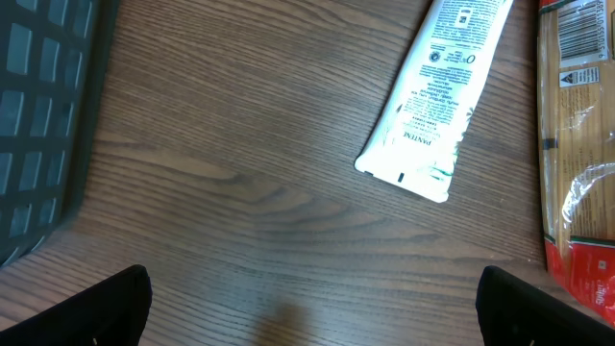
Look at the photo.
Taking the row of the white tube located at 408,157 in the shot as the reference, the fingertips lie below it.
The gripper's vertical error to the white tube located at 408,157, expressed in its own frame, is 2.3 centimeters down.
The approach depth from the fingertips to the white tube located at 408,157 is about 15.3 centimeters.
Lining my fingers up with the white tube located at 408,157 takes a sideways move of 7.8 centimeters right.
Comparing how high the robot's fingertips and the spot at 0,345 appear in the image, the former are higher.
